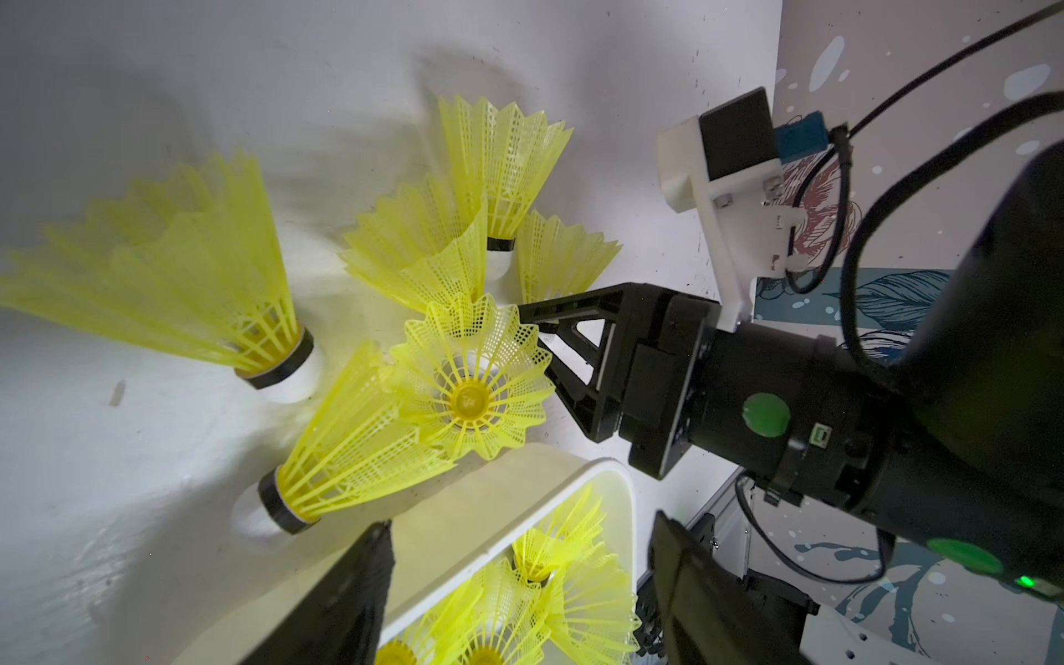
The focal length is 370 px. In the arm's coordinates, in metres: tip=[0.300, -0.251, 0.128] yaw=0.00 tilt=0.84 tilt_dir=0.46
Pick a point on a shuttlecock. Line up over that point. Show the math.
Shuttlecock: pixel (471, 384)
Going straight down, the gripper lands at: (415, 458)
Error right in the picture ≈ 0.050 m
Error up in the picture ≈ 0.009 m
Picture right, in the arm's axes = (cos(yaw), sin(yaw)) = (cos(0.00), sin(0.00)) = (1.000, 0.000)
Picture up, in the arm's axes = (-sin(yaw), cos(yaw)) = (0.000, 1.000)
Move = error right × picture right + error up × picture up = 0.050 × (1.000, 0.000) + 0.009 × (0.000, 1.000) = (0.050, 0.009) m
Goal = tip + move = (0.300, -0.251) + (0.050, 0.009) = (0.350, -0.242) m
Length of the move = √(0.050² + 0.009²) = 0.051 m
Lined up already (within 0.02 m)? 0.051 ≥ 0.02, so no
